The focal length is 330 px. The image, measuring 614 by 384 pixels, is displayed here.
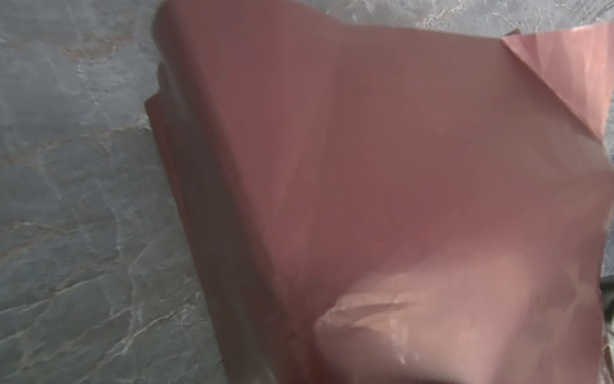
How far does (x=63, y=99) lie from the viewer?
12.9 cm

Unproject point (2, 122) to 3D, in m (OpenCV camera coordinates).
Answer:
(-0.089, -0.018, 0.122)

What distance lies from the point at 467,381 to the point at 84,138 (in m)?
0.143

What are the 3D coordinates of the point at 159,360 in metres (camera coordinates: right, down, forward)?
(-0.050, 0.056, 0.124)

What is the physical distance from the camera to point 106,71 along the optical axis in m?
0.136

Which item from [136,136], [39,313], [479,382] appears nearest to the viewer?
[479,382]

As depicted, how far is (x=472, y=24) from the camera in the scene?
24.3 cm

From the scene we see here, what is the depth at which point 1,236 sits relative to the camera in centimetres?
11.6

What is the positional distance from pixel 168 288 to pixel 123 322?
1.6cm

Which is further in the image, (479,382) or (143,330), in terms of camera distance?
(143,330)

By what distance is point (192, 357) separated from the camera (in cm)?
12.7

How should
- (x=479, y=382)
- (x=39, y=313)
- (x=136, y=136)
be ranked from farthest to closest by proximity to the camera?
(x=136, y=136) > (x=39, y=313) > (x=479, y=382)

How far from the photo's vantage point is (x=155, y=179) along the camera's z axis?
13.5 centimetres

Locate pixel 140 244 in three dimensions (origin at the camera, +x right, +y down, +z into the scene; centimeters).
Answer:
(-5.6, 1.8, 12.9)

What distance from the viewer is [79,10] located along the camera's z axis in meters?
0.137

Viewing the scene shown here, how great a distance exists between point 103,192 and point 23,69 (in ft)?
0.135

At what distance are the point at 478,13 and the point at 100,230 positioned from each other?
272mm

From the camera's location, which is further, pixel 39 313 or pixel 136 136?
pixel 136 136

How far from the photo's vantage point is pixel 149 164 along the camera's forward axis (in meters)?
0.136

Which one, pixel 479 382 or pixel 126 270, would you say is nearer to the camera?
pixel 479 382

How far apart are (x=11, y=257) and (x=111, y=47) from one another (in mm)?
72

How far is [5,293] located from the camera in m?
0.113
